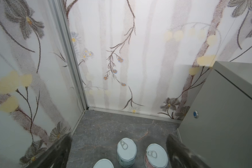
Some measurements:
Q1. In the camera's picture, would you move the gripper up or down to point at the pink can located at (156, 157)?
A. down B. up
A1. A

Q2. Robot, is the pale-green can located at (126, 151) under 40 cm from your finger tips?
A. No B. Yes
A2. B

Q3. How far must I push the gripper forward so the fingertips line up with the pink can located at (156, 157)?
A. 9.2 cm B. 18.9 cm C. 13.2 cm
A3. C

